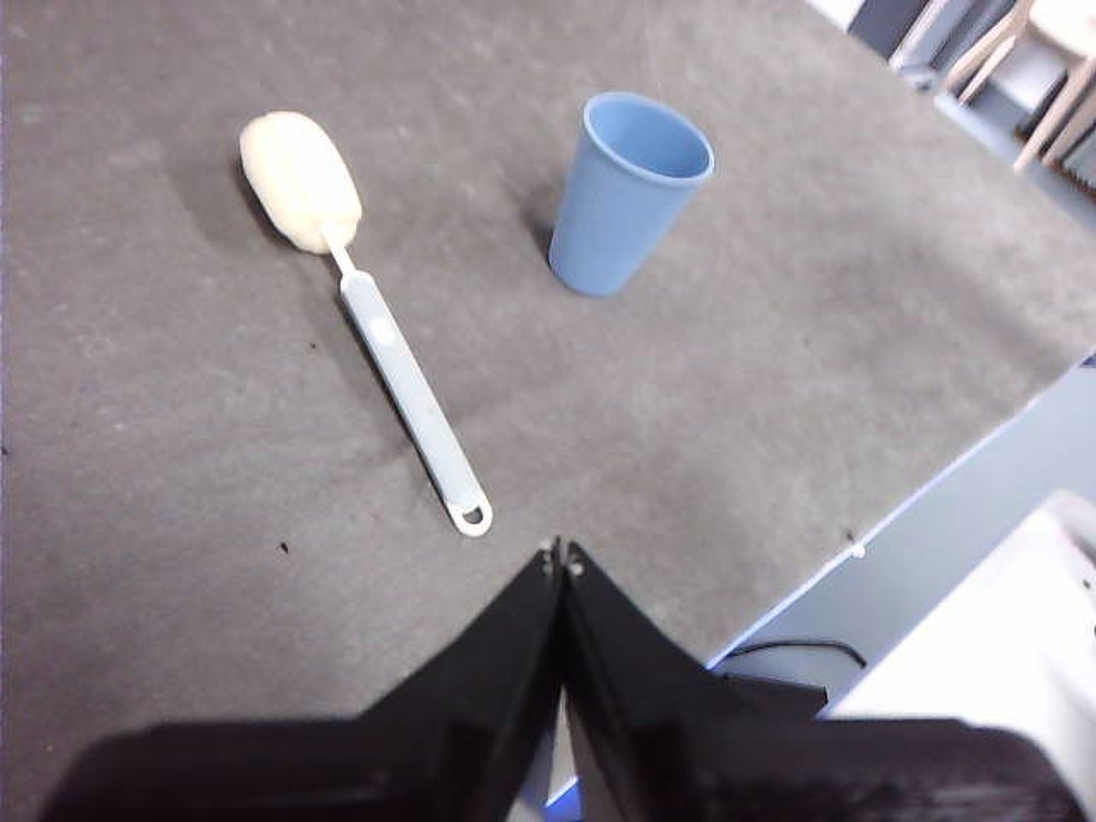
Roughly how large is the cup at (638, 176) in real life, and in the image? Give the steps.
Real size ≈ 11.9 cm
Edges: (610, 293), (657, 104)
Size in the image = √((657 − 610)² + (293 − 104)²) = 195 px
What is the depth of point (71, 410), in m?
0.354
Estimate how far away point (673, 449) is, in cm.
46.4
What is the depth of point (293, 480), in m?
0.370
